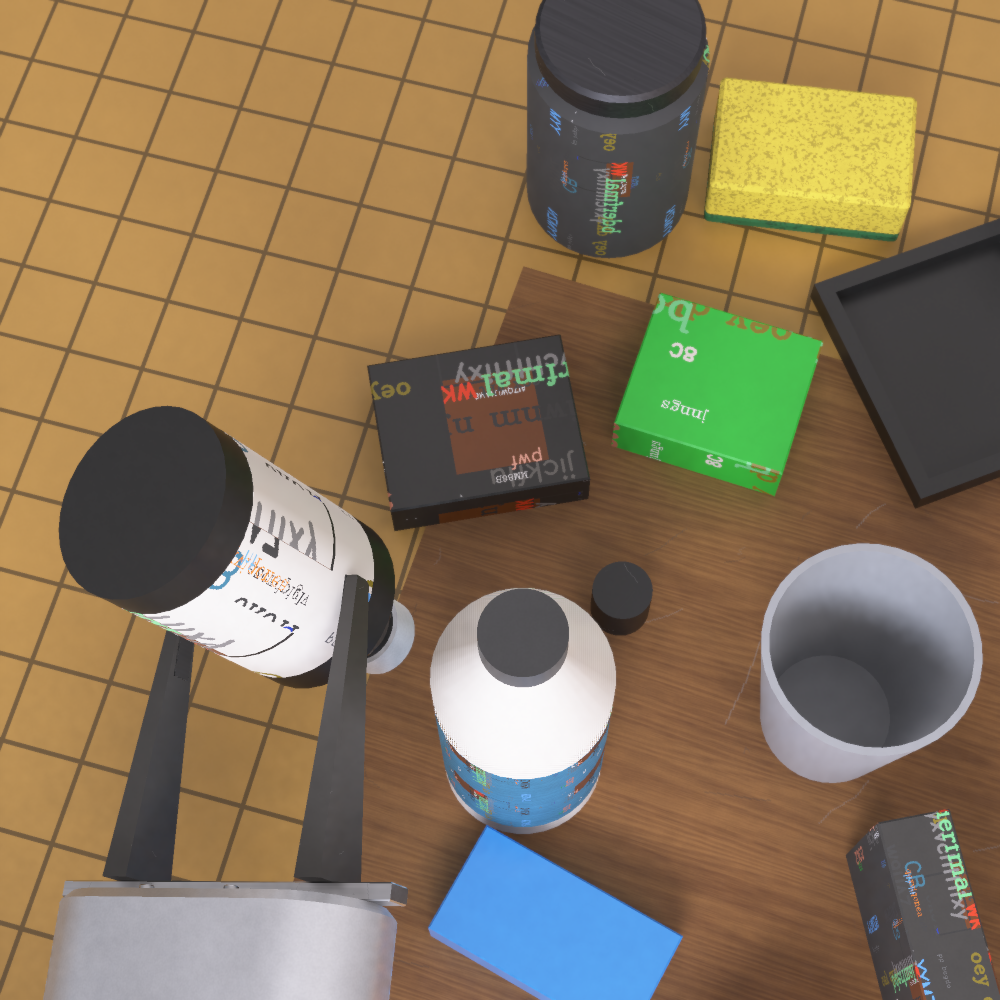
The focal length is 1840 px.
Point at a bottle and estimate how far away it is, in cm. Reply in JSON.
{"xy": [224, 548], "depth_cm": 57.9}
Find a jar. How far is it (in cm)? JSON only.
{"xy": [613, 120], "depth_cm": 73.6}
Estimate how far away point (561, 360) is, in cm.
79.7
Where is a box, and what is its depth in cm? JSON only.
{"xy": [478, 432], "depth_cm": 78.5}
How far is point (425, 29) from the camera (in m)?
0.888
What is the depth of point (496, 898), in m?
0.714
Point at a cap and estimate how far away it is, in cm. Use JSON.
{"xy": [621, 598], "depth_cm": 75.9}
